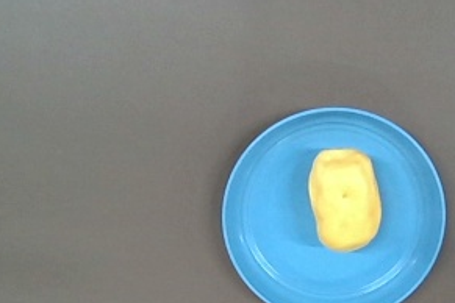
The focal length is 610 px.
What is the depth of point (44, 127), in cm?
54.7
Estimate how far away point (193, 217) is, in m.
0.565
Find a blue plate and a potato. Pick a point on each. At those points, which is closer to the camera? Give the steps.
Blue plate: pixel (311, 281), depth ≈ 57.0 cm
Potato: pixel (346, 202), depth ≈ 50.1 cm
Comparison: 50.1 < 57.0
Closer to the camera: potato
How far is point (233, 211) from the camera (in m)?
0.546
